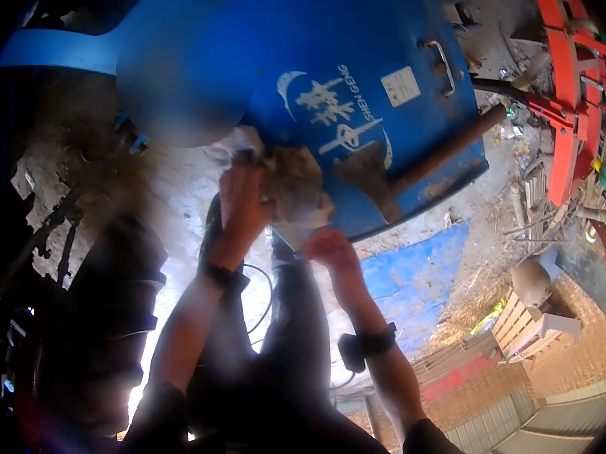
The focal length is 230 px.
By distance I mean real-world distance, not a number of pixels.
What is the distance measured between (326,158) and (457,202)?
1.264 m

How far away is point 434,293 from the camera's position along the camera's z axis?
6.267 ft

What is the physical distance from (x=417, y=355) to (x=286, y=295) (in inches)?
162.26

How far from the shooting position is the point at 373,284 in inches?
59.11

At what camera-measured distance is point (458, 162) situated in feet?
1.310

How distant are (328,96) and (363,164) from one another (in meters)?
0.127

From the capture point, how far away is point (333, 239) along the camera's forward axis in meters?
0.348

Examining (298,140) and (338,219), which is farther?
(338,219)

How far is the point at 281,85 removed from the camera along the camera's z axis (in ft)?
0.971

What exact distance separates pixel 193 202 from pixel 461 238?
175.0 centimetres

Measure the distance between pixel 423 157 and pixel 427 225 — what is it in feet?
3.484

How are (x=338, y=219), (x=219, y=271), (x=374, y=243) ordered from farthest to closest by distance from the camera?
(x=374, y=243) → (x=338, y=219) → (x=219, y=271)

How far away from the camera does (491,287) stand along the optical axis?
2.331 metres

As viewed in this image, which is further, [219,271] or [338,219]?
[338,219]

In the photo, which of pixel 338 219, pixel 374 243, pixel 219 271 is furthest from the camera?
pixel 374 243

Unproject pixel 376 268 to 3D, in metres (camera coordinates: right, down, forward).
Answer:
(0.463, 0.262, 1.412)

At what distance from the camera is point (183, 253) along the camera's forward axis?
1179 millimetres

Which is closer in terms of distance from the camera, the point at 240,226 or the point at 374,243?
the point at 240,226

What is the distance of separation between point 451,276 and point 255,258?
1.733 meters

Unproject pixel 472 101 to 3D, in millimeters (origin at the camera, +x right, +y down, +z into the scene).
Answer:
(328, -247, 315)

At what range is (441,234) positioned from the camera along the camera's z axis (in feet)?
4.476

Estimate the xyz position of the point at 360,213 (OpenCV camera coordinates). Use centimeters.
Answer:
(11.6, -2.7, 45.6)

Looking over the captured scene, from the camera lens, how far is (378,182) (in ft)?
1.252
